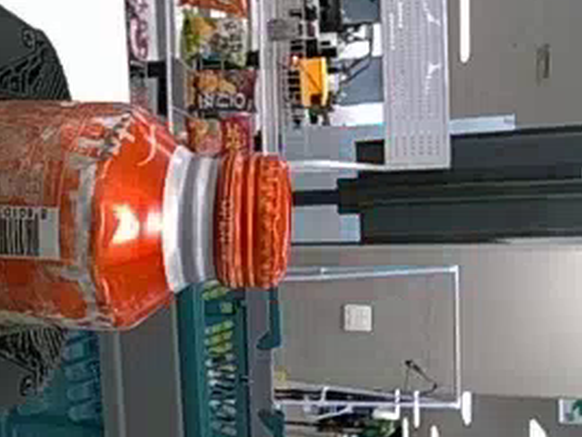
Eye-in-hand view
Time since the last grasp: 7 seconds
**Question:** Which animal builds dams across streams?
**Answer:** The beaver

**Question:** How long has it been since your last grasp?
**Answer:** 7 seconds

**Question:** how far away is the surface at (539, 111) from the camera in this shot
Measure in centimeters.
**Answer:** ~390 centimetres

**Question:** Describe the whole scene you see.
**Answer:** The view is turned on its side and looks like the inside of a shop, with colourful snack packets on shelves and a teal unit nearby. A bottle with an orange body and cap is up close on the left, between dark textured gripper parts. Plain grey walls and a dark vertical structure are in the background.

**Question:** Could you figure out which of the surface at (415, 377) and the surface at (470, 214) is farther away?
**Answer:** the surface at (415, 377)

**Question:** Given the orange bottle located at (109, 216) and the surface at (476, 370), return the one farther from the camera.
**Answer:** the surface at (476, 370)

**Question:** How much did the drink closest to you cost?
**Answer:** I can't tell its price from the photo.

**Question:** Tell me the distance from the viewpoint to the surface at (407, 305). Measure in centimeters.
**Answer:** ~228 centimetres

